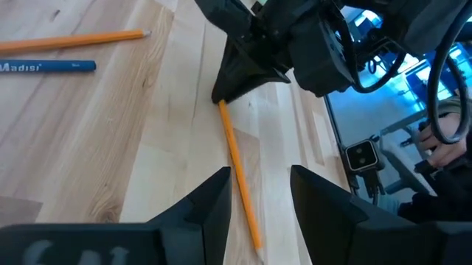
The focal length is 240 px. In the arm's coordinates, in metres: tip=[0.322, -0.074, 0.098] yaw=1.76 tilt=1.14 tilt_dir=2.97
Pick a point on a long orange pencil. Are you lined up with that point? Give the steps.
Long orange pencil: at (40, 44)
Going straight down, the gripper lands at: (166, 231)
Error right in the image ≈ -0.127 m
Error up in the image ≈ 0.111 m
Image right, in the arm's axes = (cos(yaw), sin(yaw)) = (cos(1.76), sin(1.76)) = (-0.188, 0.982)
Image up, in the arm's axes = (-sin(yaw), cos(yaw)) = (-0.982, -0.188)
Move = error right × image right + error up × image up = -0.127 × (-0.188, 0.982) + 0.111 × (-0.982, -0.188) = (-0.085, -0.146) m
Target = tip + move = (0.322, -0.074) + (-0.085, -0.146) = (0.237, -0.220) m
Length of the move = √((-0.085)² + (-0.146)²) = 0.169 m
Lined up (within 0.02 m)? 0.169 ≥ 0.02, so no
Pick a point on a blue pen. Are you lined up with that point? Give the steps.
Blue pen: at (10, 65)
Going straight down, the gripper lands at: (166, 231)
Error right in the image ≈ -0.131 m
Error up in the image ≈ 0.082 m
Image right, in the arm's axes = (cos(yaw), sin(yaw)) = (cos(1.76), sin(1.76)) = (-0.188, 0.982)
Image up, in the arm's axes = (-sin(yaw), cos(yaw)) = (-0.982, -0.188)
Move = error right × image right + error up × image up = -0.131 × (-0.188, 0.982) + 0.082 × (-0.982, -0.188) = (-0.056, -0.144) m
Target = tip + move = (0.322, -0.074) + (-0.056, -0.144) = (0.266, -0.218) m
Length of the move = √((-0.056)² + (-0.144)²) = 0.155 m
Lined up (within 0.02 m)? 0.155 ≥ 0.02, so no
